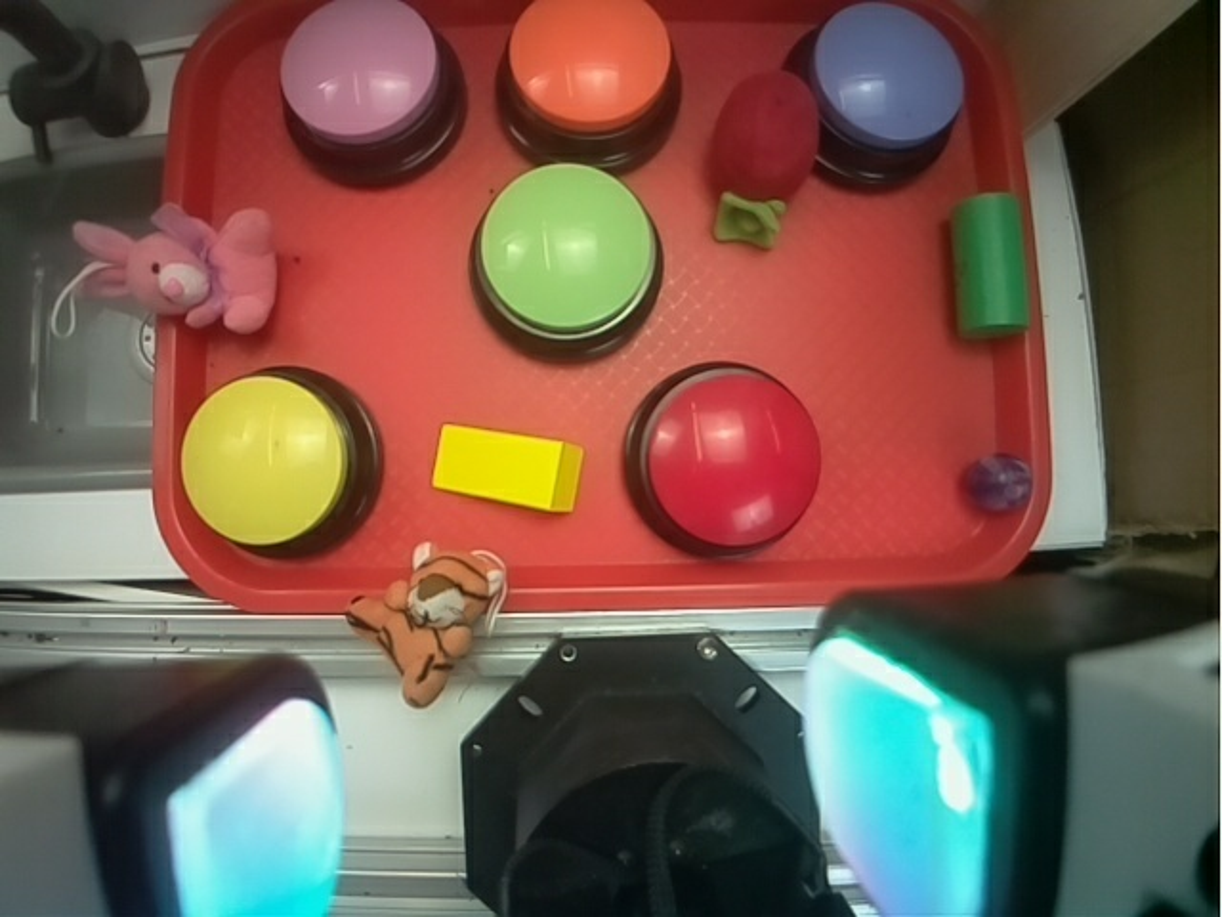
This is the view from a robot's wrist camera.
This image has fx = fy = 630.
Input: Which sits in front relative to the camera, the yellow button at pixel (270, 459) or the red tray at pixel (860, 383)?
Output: The yellow button.
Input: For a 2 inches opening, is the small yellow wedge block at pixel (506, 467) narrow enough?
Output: Yep.
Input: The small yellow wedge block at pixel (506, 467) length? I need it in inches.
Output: 2.5 inches.
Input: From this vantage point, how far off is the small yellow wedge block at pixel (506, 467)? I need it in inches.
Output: 10.6 inches.
